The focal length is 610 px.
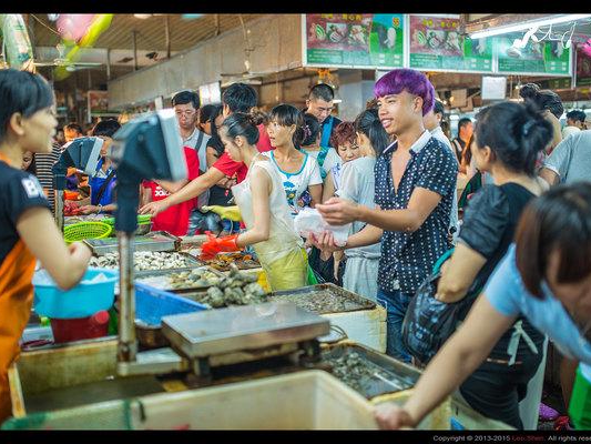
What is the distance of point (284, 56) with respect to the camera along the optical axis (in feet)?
27.2

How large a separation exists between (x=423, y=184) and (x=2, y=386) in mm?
1933

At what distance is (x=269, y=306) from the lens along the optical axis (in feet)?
6.72

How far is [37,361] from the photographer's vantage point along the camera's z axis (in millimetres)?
2015

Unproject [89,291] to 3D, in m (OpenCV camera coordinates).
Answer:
(-0.72, 0.24, 2.11)

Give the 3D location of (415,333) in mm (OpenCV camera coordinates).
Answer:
(473, 440, 2404)

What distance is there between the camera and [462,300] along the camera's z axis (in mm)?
2238

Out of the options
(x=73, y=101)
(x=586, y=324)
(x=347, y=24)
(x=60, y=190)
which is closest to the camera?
(x=586, y=324)

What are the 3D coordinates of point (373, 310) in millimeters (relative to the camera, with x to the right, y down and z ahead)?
(347, 394, 2718)

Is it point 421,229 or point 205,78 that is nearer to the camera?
point 421,229

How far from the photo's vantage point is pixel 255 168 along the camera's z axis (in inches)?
137

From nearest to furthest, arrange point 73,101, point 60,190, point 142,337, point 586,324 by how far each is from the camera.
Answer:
point 586,324, point 142,337, point 60,190, point 73,101

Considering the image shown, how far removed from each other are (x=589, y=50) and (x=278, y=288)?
581 cm

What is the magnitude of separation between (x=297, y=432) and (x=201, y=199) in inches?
149

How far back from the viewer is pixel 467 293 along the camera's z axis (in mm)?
2216

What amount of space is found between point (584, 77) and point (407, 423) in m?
10.4

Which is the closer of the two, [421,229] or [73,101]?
[421,229]

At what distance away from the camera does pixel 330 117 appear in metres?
6.08

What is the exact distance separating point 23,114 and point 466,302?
1664 millimetres

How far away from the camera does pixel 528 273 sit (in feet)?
4.92

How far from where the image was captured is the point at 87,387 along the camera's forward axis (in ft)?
6.76

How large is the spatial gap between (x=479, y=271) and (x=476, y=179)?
4.44 metres

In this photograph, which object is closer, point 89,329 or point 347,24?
point 89,329
